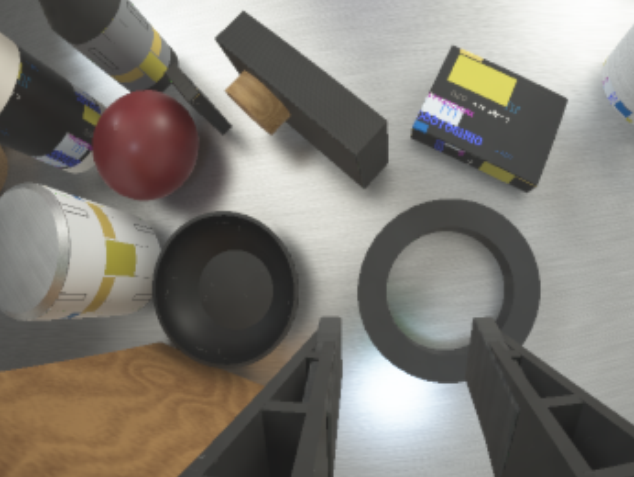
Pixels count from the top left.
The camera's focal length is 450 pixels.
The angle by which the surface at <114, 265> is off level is 90°.
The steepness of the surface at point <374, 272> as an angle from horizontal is 0°.
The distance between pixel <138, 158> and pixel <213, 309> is 10.9 centimetres.
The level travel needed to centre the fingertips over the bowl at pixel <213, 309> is 10.4 centimetres.
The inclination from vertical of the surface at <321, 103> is 90°.
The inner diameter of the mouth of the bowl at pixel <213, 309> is 9.1 centimetres.
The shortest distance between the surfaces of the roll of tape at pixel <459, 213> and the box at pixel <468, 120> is 2.6 centimetres.
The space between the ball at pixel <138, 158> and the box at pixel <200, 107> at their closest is 0.5 centimetres.
